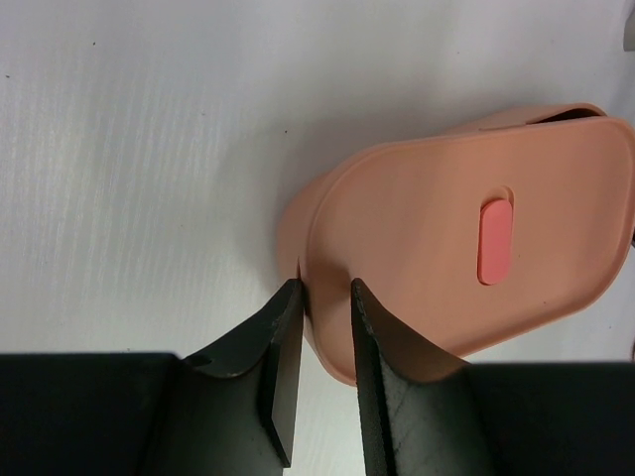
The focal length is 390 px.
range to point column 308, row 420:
22.8 cm
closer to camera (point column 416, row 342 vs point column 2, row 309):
point column 416, row 342
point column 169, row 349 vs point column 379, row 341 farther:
point column 169, row 349
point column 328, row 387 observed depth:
22.7 cm
